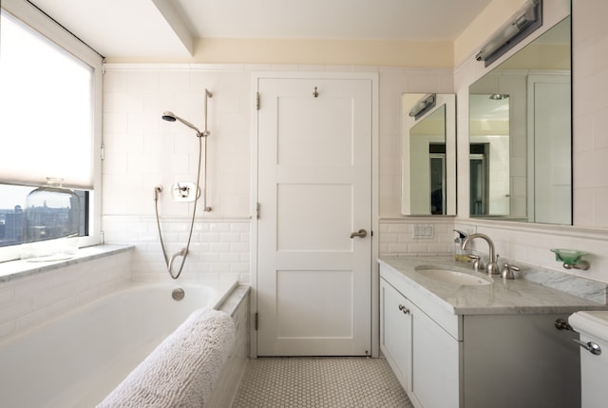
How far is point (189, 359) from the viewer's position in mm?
884

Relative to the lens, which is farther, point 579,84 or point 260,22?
point 260,22

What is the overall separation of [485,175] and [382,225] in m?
0.77

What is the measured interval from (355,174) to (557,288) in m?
1.29

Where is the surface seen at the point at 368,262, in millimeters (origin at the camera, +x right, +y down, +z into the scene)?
(506, 465, 1981)

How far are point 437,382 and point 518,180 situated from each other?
1178mm

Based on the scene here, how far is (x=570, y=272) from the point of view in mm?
1170

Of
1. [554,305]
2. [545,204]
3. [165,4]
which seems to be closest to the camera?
[554,305]

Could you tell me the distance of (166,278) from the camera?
1.97 m

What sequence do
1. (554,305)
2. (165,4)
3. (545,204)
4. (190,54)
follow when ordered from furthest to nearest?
(190,54), (165,4), (545,204), (554,305)

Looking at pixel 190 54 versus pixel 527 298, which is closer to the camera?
pixel 527 298

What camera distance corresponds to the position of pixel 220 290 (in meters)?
1.75

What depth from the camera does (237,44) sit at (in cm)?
200

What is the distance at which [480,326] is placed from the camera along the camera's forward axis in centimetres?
102

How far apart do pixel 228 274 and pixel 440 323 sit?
1.48m

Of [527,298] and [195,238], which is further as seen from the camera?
[195,238]

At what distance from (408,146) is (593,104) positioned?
1.00 meters

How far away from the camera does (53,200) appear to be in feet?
5.26

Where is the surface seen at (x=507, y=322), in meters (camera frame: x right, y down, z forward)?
(0.83, 0.49, 1.03)

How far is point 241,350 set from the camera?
1751mm

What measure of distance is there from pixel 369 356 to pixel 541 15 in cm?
237

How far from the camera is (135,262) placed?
1.98 m

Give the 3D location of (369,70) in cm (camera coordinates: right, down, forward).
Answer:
(52, -107, 201)
